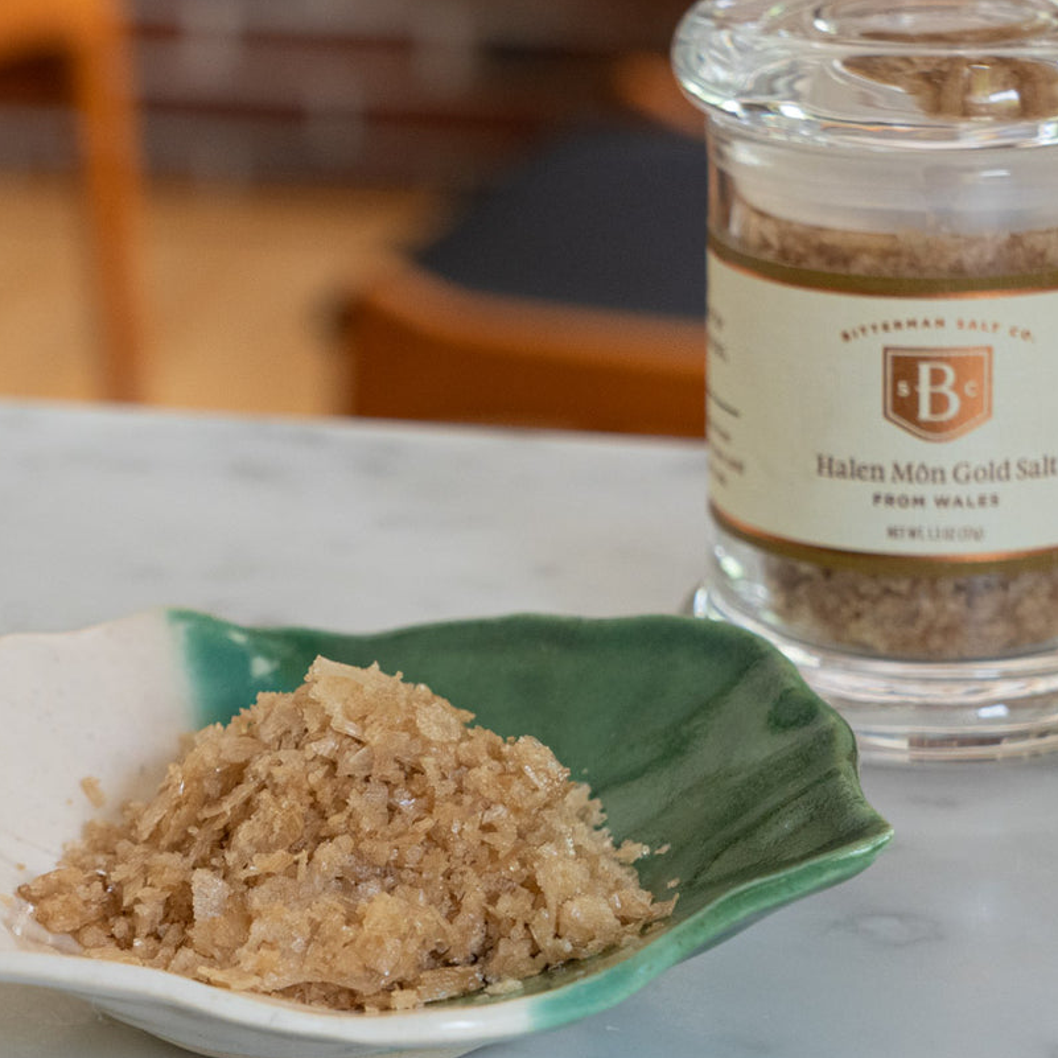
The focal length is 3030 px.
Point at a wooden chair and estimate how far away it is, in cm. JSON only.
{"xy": [551, 296], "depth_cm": 201.4}
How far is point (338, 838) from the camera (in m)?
1.128
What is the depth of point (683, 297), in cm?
199.2
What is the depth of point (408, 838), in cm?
112.8
